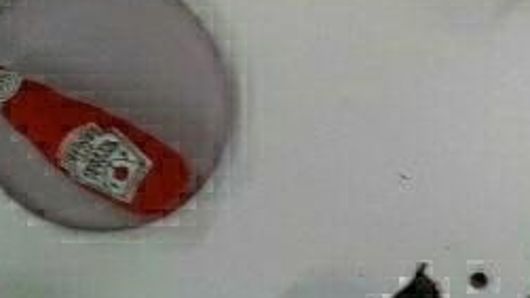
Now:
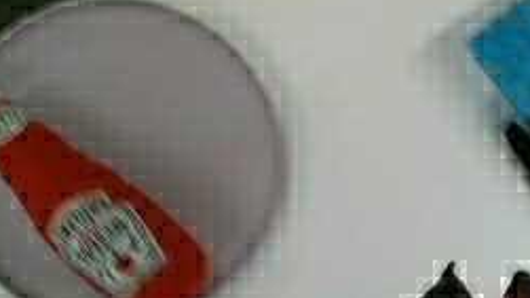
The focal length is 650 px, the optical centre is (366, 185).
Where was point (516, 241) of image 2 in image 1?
out of view
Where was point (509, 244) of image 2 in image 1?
out of view
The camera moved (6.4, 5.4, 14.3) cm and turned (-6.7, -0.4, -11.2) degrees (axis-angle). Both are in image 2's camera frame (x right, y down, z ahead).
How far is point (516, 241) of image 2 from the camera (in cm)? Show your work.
In image 1: out of view, so can't triangulate
Depth ~ 51.5 cm
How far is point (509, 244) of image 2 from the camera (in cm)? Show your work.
In image 1: out of view, so can't triangulate
Depth ~ 51.5 cm
